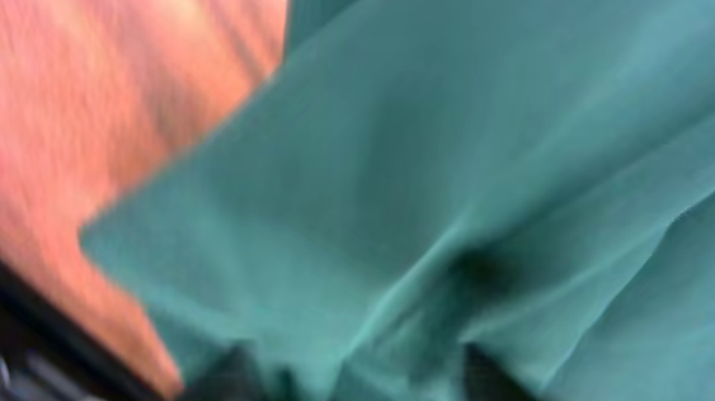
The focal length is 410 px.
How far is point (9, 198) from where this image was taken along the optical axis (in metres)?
0.133

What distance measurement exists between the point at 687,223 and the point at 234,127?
0.124 metres

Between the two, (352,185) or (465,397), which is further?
(352,185)

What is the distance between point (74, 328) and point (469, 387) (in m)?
0.152

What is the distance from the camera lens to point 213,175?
0.101 meters

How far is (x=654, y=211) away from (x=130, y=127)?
0.470ft

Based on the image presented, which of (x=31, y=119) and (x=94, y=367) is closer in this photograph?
(x=31, y=119)

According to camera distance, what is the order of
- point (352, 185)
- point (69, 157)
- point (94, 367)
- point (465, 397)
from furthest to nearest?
point (94, 367)
point (69, 157)
point (352, 185)
point (465, 397)

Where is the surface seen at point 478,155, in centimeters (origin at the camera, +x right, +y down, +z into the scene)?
(2.9, -1.1, 9.9)

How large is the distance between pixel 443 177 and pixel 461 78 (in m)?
0.024

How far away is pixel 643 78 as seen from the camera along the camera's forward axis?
9.0cm

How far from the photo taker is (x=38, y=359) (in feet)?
0.471

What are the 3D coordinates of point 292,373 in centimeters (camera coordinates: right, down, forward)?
(-2.2, 5.9, 13.8)

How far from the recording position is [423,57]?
0.091 m

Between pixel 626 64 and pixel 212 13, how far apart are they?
0.096m

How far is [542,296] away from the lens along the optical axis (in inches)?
4.45

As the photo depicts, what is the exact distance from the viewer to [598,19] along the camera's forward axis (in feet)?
0.280

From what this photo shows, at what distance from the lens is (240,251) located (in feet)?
0.359

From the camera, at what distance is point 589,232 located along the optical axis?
107 mm

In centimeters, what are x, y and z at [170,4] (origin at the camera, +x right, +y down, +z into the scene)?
(-4.6, -4.8, 10.2)

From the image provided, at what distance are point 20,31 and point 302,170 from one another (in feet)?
0.272

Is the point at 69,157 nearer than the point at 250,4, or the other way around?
the point at 250,4

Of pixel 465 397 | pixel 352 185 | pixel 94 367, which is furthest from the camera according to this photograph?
pixel 94 367
